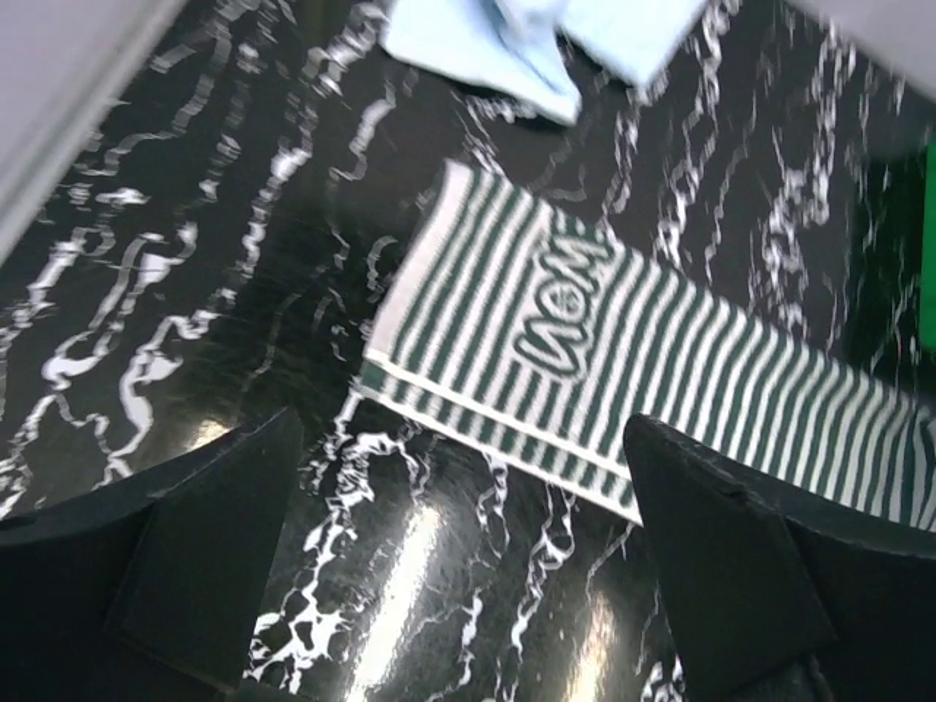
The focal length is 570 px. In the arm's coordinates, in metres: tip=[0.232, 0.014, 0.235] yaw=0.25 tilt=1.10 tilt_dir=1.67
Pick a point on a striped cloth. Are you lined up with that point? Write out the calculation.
Striped cloth: pixel (528, 332)
Spot straight below the gripper: (365, 458)
Offset right in the picture ~ 0.111 m
Offset up in the picture ~ 0.091 m
Picture right, in the arm's axes = (cos(yaw), sin(yaw)) = (cos(0.25), sin(0.25)) = (0.969, 0.247)
Picture up, in the arm's axes = (-sin(yaw), cos(yaw)) = (-0.247, 0.969)
Move = offset right * picture right + offset up * picture up = 0.111 * (0.969, 0.247) + 0.091 * (-0.247, 0.969) = (0.085, 0.116) m
New position = tip + move = (0.232, 0.014) + (0.085, 0.116) = (0.317, 0.130) m
Length of the move = sqrt(0.085**2 + 0.116**2) = 0.144 m
Lined up (within 0.02 m)? 0.144 >= 0.02, so no
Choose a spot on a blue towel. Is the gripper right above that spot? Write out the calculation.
Blue towel: pixel (495, 44)
Spot straight below the gripper: (365, 458)
Offset right in the picture ~ 0.079 m
Offset up in the picture ~ 0.308 m
Picture right, in the arm's axes = (cos(yaw), sin(yaw)) = (cos(0.25), sin(0.25)) = (0.969, 0.247)
Picture up, in the arm's axes = (-sin(yaw), cos(yaw)) = (-0.247, 0.969)
Move = offset right * picture right + offset up * picture up = 0.079 * (0.969, 0.247) + 0.308 * (-0.247, 0.969) = (0.000, 0.318) m
New position = tip + move = (0.232, 0.014) + (0.000, 0.318) = (0.232, 0.332) m
Length of the move = sqrt(0.000**2 + 0.318**2) = 0.318 m
Lined up (within 0.02 m)? 0.318 >= 0.02, so no
